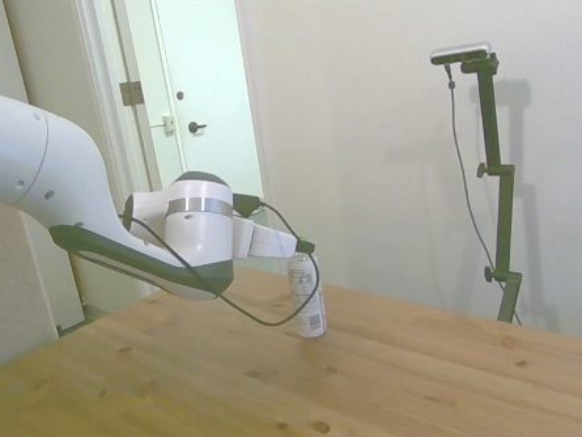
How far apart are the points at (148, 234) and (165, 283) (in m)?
0.120
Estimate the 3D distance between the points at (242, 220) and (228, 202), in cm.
7.0
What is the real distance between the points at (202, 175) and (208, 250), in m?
0.109
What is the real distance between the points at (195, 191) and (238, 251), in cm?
13.4
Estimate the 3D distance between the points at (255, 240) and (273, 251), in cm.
3.5
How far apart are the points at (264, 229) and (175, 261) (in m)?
0.185
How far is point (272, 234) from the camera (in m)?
0.816
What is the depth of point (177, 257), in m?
0.677
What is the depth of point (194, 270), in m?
0.678
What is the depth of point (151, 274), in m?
0.638
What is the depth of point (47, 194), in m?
0.533
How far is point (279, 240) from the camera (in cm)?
82.2
